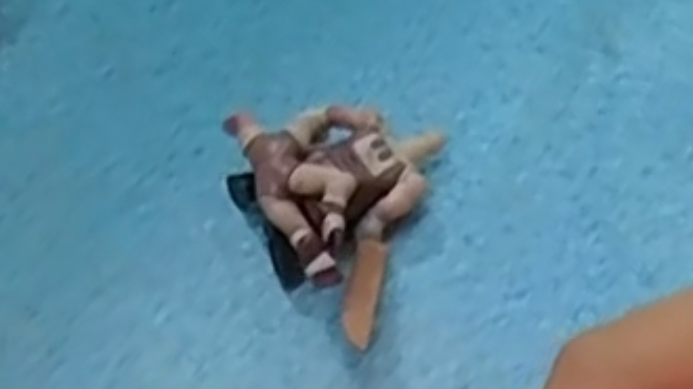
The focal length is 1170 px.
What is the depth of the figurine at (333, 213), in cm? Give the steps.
Endpoints: (357, 106), (357, 350)
Real span ≈ 6.8 cm
Span in the image = 350 - 106 = 244 px
Distance = focal length * real span / span in the image = 1170 * 6.8 / 244 = 32.6 cm
